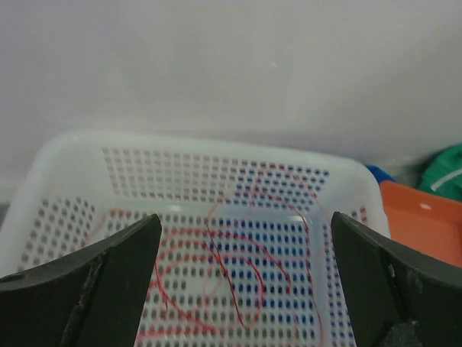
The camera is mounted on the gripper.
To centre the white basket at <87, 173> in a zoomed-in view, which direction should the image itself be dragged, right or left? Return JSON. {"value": "right"}
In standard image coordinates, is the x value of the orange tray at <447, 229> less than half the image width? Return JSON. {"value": "no"}
